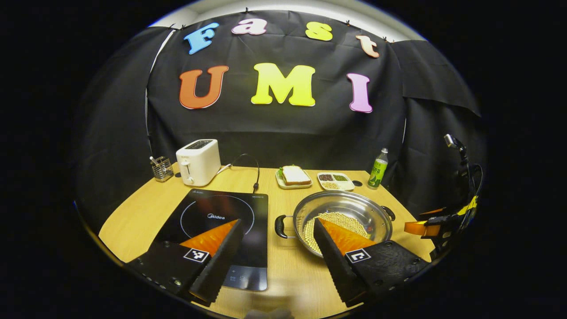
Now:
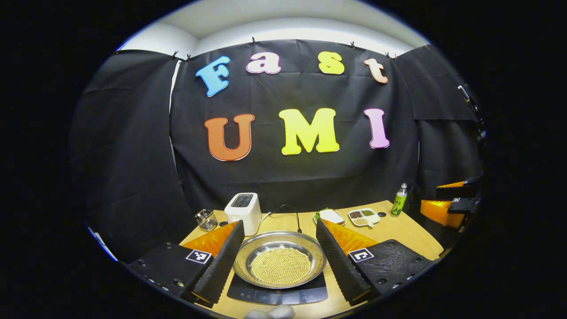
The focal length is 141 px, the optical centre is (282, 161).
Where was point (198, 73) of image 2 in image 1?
[186, 37]
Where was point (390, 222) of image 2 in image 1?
[366, 194]
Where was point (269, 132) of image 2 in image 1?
[241, 82]
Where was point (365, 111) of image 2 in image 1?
[348, 75]
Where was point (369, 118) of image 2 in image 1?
[352, 82]
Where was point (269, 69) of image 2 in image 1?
[254, 31]
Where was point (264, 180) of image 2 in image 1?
[229, 129]
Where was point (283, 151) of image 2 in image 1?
[253, 100]
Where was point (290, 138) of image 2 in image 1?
[262, 88]
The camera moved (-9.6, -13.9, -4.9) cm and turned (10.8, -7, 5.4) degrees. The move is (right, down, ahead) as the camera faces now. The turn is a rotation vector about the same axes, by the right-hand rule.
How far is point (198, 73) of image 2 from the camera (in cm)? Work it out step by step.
In image 1: (186, 37)
Lens distortion: too large to triangulate
Depth ≈ 64.4 cm
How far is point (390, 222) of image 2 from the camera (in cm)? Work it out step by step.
In image 1: (366, 194)
Lens distortion: too large to triangulate
Depth ≈ 46.5 cm
